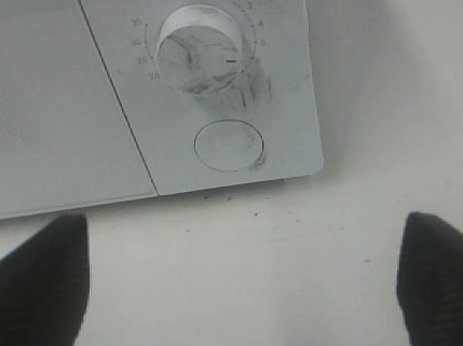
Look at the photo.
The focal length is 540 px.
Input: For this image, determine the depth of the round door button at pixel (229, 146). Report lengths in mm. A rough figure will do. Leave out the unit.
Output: 275
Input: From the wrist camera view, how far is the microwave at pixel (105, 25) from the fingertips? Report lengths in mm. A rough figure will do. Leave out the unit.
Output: 146
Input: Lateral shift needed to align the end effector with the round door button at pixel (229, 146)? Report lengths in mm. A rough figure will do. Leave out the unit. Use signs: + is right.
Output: -5
